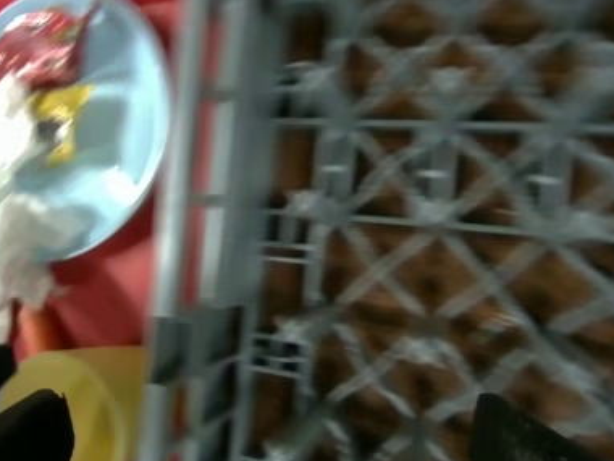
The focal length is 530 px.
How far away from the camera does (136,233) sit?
1.097 feet

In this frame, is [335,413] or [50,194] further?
[50,194]

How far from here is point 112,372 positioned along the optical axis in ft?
0.836

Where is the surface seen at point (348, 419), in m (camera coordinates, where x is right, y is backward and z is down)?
(0.022, -0.292, 0.104)

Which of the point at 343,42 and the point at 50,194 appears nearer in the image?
the point at 343,42

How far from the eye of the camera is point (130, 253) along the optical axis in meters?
0.335

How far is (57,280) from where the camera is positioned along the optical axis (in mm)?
349

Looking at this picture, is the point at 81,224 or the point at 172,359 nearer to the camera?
the point at 172,359

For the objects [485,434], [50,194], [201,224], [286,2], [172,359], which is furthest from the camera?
[50,194]

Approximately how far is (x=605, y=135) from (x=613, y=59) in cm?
3.6

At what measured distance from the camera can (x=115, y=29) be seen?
32.9cm

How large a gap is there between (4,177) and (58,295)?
3.38 inches

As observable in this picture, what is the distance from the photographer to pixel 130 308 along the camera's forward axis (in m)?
0.334

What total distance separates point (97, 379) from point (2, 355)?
47 millimetres

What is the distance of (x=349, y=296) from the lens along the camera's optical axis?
292 mm

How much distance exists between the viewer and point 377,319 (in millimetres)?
289

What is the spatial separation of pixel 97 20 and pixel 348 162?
0.628 ft

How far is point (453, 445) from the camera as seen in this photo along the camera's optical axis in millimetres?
278

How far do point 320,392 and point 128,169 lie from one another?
0.184 metres

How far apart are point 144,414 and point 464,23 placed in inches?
9.89

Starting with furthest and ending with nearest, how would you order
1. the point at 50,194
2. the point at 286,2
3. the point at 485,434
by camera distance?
1. the point at 50,194
2. the point at 286,2
3. the point at 485,434

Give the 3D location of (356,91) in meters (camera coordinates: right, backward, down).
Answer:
(0.027, -0.296, -0.078)

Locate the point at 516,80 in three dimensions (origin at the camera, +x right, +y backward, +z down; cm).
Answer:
(10.5, -27.2, -7.6)
